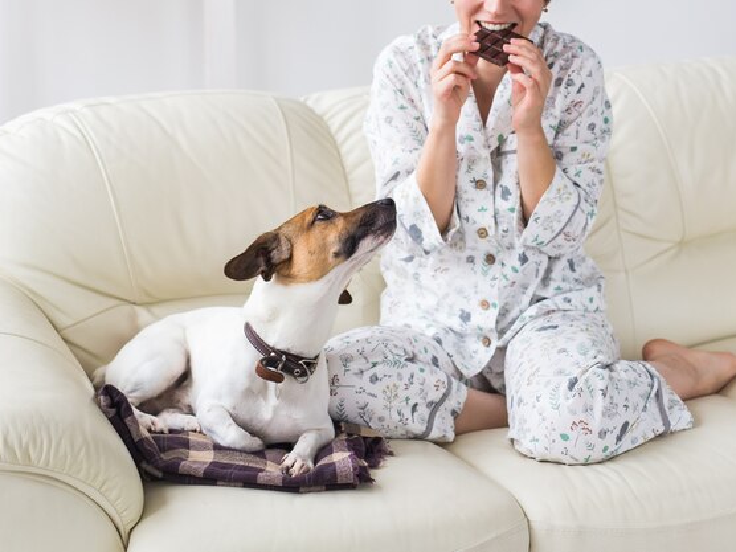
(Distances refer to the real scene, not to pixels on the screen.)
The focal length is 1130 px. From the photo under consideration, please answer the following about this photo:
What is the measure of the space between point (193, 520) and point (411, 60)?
1079 millimetres

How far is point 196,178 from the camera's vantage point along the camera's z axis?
2.35m

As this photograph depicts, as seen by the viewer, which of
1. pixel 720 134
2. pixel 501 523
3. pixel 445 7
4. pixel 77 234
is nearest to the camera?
pixel 501 523

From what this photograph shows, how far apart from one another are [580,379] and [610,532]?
11.4 inches

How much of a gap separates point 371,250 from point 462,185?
45 cm

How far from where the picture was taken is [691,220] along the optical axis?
2.67 meters

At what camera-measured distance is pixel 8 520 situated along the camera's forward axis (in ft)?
4.94

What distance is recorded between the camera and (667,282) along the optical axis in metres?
2.64

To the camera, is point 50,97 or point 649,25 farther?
point 649,25

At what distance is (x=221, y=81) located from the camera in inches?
116

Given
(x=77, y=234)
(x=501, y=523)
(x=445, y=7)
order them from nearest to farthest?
(x=501, y=523), (x=77, y=234), (x=445, y=7)

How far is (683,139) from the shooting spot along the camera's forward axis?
106 inches

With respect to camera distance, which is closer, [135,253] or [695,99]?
[135,253]

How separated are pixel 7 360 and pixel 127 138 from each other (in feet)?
2.38

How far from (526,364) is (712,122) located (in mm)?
997

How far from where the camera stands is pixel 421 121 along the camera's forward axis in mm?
2266

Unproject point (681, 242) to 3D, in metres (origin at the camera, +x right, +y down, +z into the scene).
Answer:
(0.75, -0.08, 2.69)

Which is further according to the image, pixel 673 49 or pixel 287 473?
pixel 673 49

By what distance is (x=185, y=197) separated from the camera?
7.66 feet

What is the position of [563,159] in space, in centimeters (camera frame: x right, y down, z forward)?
(39, -23, 224)

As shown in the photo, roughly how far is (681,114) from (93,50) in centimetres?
147

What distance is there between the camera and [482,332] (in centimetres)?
223

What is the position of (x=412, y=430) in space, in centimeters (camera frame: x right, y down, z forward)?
(8, 28, 204)
